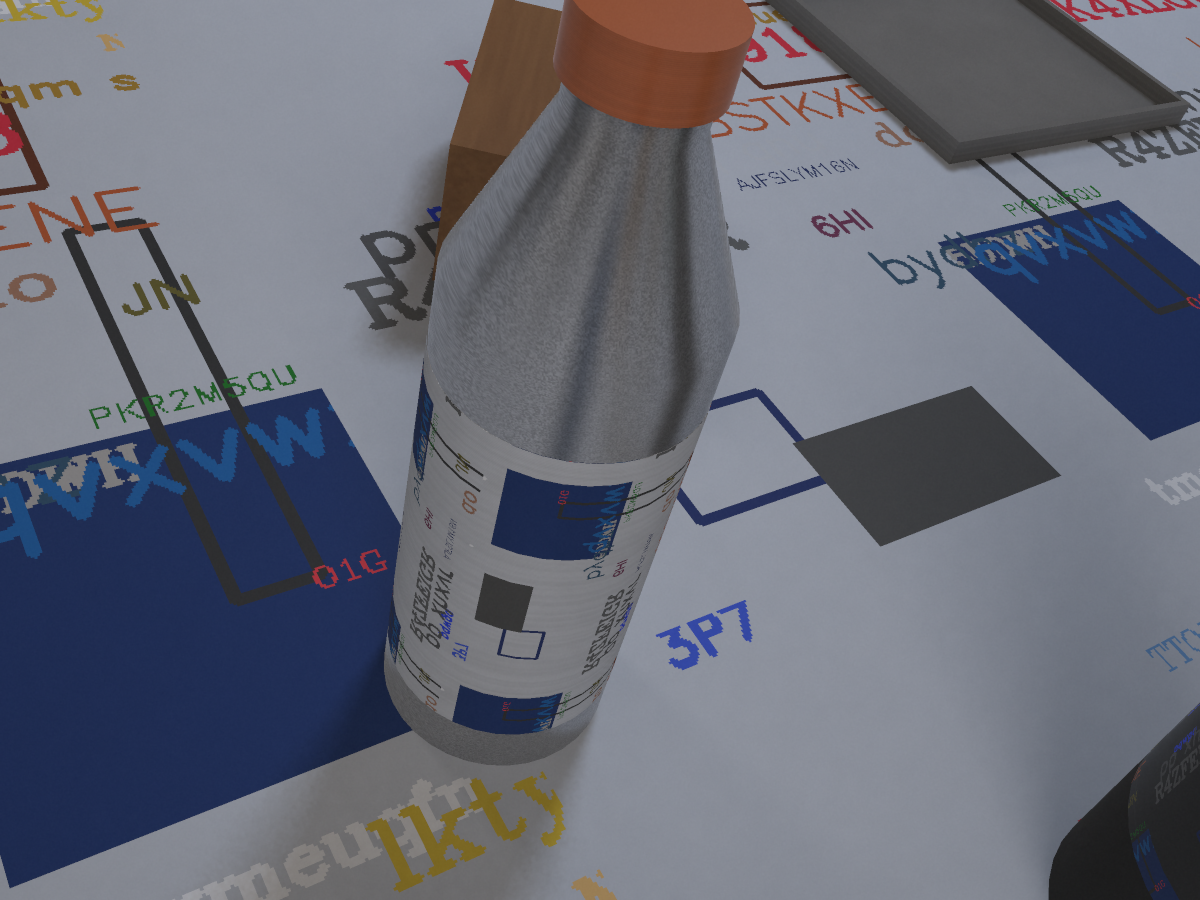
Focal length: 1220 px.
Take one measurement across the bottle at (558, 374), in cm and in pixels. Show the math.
Actual span ≈ 5.5 cm
Opposite edges: (424, 357), (713, 395)
Span in the image = √((713 - 424)² + (395 - 357)²) = 291 px
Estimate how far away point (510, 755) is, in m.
0.30
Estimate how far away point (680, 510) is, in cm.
37.3
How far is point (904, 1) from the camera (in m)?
0.66
